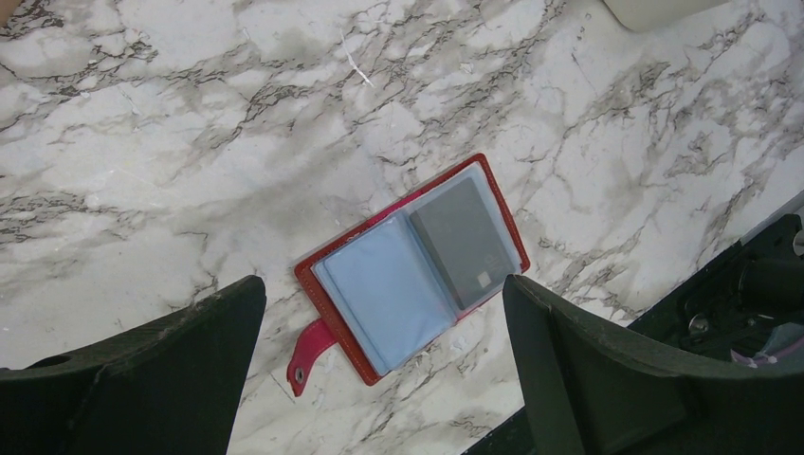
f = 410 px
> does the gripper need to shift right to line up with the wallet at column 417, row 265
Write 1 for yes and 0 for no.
1
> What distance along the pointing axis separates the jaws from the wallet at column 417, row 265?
0.085 m
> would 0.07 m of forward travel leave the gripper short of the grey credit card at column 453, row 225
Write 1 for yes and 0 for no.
1
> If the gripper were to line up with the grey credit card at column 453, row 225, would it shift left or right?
right
